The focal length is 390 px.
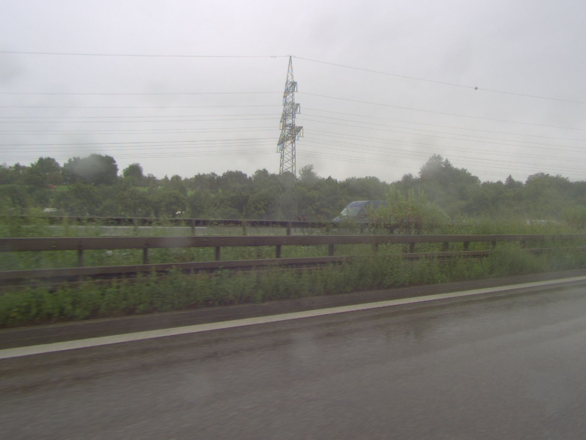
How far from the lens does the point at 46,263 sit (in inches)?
211

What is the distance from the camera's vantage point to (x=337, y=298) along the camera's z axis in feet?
25.1

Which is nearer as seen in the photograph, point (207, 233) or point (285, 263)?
point (285, 263)

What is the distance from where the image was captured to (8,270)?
498 cm

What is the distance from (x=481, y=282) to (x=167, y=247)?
8012mm

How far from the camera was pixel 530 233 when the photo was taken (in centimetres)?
1290

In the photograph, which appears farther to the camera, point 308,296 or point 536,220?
point 536,220

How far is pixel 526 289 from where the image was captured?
39.9 feet

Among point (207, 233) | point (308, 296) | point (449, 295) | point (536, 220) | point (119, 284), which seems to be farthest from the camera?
point (536, 220)

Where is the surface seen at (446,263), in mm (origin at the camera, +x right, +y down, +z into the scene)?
(3878, 1061, 10116)

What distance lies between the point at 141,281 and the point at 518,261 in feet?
34.3

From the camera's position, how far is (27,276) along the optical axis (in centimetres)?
507

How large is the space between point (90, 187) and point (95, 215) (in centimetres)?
7831

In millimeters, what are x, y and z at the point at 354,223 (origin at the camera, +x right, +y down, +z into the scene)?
(1757, 87, 11445)

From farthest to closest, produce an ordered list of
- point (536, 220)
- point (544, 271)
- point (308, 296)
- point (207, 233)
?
1. point (536, 220)
2. point (544, 271)
3. point (207, 233)
4. point (308, 296)

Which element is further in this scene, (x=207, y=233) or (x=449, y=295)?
(x=449, y=295)

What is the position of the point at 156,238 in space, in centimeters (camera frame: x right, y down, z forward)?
(-227, 29, 630)

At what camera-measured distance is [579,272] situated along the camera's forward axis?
11.9m

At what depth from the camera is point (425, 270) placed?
934cm

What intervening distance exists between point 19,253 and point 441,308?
8916 mm

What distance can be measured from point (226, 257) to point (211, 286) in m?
1.87

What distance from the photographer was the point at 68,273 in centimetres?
536

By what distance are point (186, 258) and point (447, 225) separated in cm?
923
